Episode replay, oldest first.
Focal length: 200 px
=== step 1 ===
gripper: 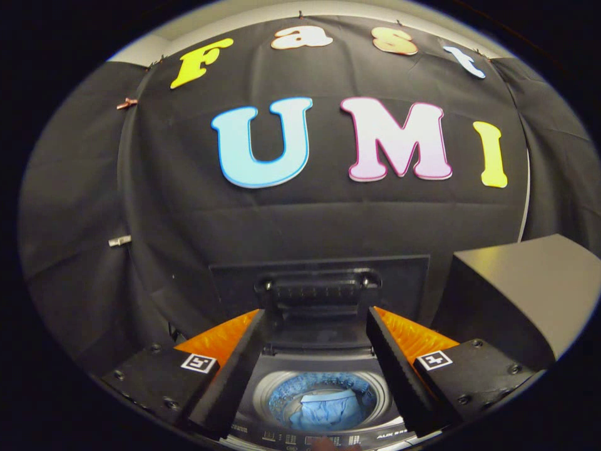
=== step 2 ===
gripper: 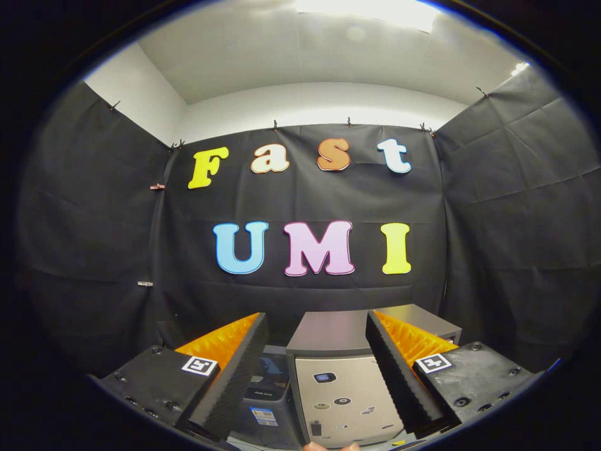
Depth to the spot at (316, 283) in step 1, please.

0.309 metres

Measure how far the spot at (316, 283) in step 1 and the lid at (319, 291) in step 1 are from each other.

0.016 metres

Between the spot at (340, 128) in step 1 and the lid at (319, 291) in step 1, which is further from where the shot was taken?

the spot at (340, 128) in step 1

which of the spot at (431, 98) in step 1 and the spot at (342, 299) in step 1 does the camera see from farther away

the spot at (431, 98) in step 1

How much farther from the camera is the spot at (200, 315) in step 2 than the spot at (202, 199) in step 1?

0.225 metres

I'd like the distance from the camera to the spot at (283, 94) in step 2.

1.312 metres

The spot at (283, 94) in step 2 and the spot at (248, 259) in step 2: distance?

1.434 metres

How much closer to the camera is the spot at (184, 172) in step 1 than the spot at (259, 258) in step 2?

0.269 metres

